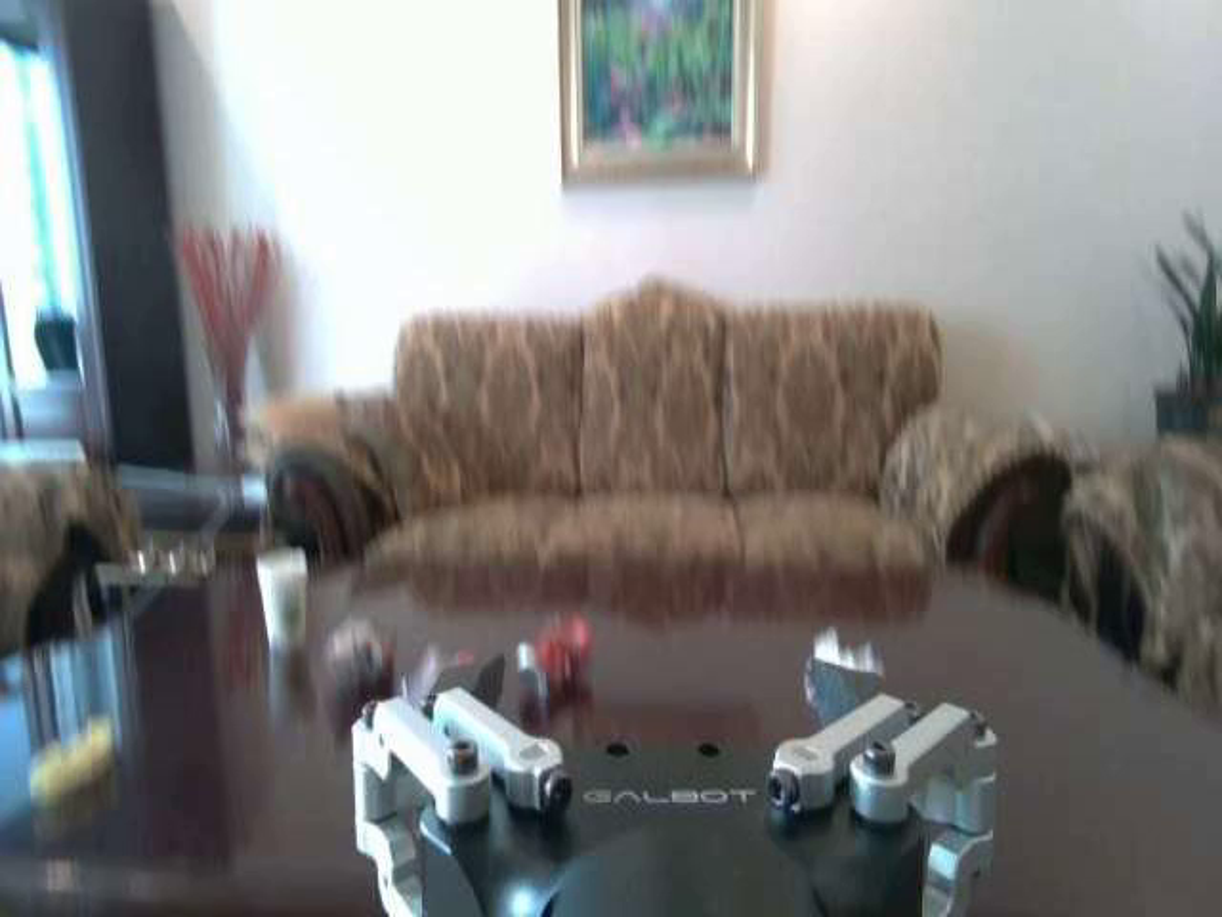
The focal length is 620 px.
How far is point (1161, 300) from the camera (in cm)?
236.5
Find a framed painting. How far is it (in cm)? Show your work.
Position in the image: (655, 71)
Opposite edges: (562, 90), (755, 90)
Size in the image = 755 − 562 = 193 px
True size ≈ 78.2 cm
Distance = focal length × true size ÷ size in the image = 620 × 78.2 ÷ 193 = 251.2 cm
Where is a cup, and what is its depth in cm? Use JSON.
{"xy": [287, 583], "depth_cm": 98.3}
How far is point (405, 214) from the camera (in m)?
2.715
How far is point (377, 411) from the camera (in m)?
2.040
